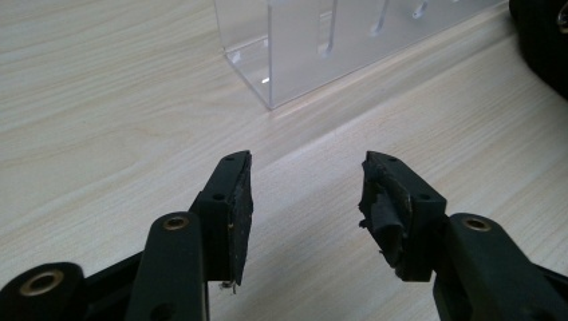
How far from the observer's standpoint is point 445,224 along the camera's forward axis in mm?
71

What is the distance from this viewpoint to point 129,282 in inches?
2.56

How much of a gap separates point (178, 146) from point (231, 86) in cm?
5.7

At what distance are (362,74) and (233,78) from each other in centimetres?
9.2

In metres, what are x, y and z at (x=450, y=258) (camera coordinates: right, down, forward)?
(0.038, 0.023, 0.067)

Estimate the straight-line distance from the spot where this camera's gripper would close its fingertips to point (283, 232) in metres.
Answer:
0.045

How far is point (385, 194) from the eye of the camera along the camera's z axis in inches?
3.48

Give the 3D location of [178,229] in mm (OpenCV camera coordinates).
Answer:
(-25, 16, 68)

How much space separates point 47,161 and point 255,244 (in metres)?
0.130

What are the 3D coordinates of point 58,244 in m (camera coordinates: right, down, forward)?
(-0.111, 0.041, 0.141)

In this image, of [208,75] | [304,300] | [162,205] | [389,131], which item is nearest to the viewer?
[304,300]

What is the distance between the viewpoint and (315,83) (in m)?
0.191

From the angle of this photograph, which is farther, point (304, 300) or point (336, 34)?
point (336, 34)

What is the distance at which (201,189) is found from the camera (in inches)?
6.24

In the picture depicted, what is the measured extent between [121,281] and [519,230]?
18.1 cm

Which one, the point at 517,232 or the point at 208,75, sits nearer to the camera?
the point at 517,232

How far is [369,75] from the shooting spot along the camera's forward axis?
20.8 cm

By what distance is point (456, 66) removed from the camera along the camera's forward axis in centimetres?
21.6

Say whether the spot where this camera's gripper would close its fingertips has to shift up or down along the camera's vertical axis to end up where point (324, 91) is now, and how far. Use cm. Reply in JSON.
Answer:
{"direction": "up", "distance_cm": 5.5}

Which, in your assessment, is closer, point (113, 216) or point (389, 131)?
point (113, 216)

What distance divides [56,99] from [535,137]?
1.016ft

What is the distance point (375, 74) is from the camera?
0.209 metres

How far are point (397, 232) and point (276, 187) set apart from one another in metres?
0.089

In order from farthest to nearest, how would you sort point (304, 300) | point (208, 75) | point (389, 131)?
point (208, 75), point (389, 131), point (304, 300)

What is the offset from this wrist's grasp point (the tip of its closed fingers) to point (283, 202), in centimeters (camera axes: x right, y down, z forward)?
(-1.0, 1.5, 4.2)

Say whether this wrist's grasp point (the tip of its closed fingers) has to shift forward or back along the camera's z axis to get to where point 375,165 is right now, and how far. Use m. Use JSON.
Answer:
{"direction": "back", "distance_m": 0.018}

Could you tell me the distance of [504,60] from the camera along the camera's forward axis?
0.221 meters
